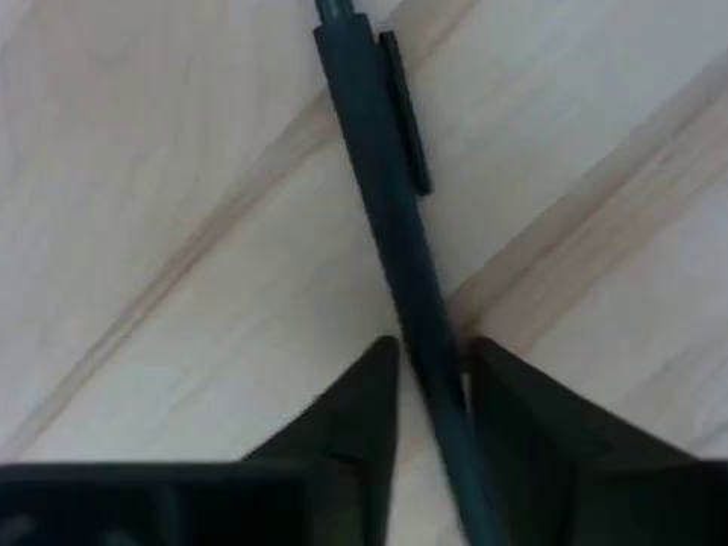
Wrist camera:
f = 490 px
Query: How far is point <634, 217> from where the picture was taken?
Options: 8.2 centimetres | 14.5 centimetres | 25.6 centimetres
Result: 8.2 centimetres
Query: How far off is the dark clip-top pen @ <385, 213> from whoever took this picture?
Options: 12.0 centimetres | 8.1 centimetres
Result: 8.1 centimetres
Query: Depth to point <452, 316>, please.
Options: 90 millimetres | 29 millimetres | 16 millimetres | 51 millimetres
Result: 90 millimetres
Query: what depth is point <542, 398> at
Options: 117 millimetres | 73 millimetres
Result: 73 millimetres
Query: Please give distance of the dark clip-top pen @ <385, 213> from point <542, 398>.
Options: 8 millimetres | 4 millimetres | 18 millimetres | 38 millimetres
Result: 38 millimetres
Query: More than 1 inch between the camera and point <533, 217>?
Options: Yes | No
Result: Yes
